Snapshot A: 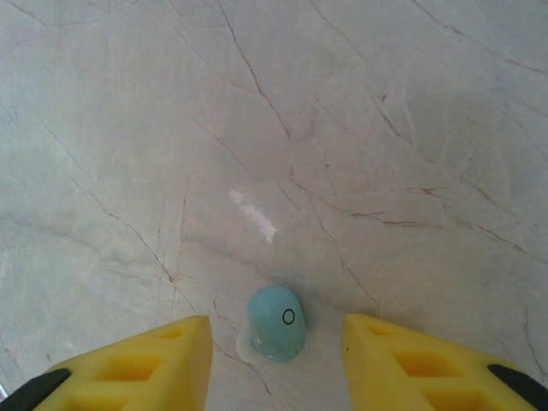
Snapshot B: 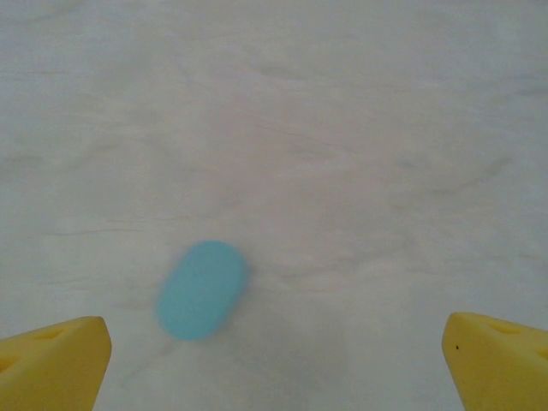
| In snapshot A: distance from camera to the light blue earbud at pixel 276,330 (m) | 0.09 |
